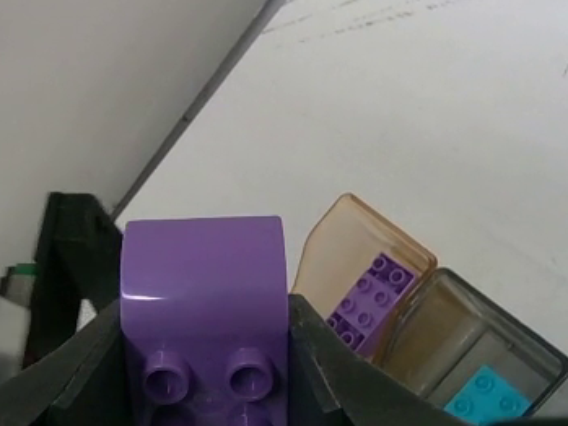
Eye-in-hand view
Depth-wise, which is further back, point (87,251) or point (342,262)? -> Point (342,262)
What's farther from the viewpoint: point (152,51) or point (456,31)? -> Point (152,51)
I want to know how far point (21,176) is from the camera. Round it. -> 64 centimetres
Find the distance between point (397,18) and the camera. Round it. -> 52 centimetres
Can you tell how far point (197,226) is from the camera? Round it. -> 13 centimetres
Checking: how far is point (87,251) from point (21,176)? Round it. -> 46 centimetres
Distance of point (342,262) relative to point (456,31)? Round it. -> 20 centimetres
